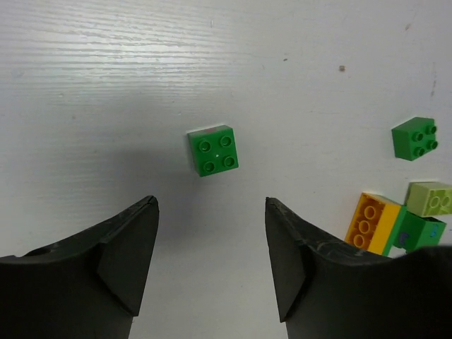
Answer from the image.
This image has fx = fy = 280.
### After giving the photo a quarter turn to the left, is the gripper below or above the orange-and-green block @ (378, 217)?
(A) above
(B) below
B

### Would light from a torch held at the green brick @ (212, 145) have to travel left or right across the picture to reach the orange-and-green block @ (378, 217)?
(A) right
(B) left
A

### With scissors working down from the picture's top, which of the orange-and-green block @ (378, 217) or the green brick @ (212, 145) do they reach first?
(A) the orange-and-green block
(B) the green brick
B

